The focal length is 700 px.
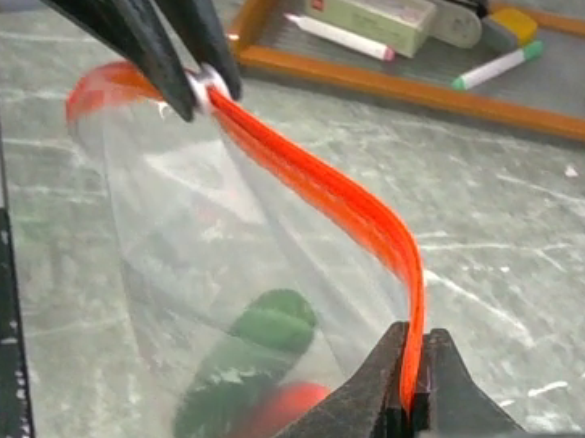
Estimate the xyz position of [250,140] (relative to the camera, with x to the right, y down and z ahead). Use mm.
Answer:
(-11, -23, 215)

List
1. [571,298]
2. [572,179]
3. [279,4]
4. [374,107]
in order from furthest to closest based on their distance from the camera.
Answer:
[279,4] > [374,107] > [572,179] > [571,298]

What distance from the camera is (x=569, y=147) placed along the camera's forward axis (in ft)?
1.97

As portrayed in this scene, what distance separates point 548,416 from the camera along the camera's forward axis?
0.42 m

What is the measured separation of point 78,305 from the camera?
0.49 meters

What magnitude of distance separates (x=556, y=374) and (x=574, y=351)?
0.081ft

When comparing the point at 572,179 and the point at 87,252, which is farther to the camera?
the point at 572,179

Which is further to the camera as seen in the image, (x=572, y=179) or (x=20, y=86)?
(x=20, y=86)

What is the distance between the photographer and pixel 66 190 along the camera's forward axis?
1.827ft

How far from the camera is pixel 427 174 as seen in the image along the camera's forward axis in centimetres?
57.3

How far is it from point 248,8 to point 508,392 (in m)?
0.41

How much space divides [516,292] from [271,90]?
0.938 ft

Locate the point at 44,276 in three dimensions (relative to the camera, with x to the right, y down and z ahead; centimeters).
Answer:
(-15.9, 3.9, 50.5)

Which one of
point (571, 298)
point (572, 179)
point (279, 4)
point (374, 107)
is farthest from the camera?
point (279, 4)

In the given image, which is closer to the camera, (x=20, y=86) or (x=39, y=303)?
(x=39, y=303)

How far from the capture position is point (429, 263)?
511mm

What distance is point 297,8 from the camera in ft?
2.25

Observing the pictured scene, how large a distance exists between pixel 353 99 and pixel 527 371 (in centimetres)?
29.9

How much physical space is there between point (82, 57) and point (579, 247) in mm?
456

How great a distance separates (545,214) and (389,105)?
0.18 metres

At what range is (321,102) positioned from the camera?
2.074 feet

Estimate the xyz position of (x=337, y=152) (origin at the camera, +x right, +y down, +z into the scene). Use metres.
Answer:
(0.039, -0.055, 0.589)

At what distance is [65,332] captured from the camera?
1.557 ft
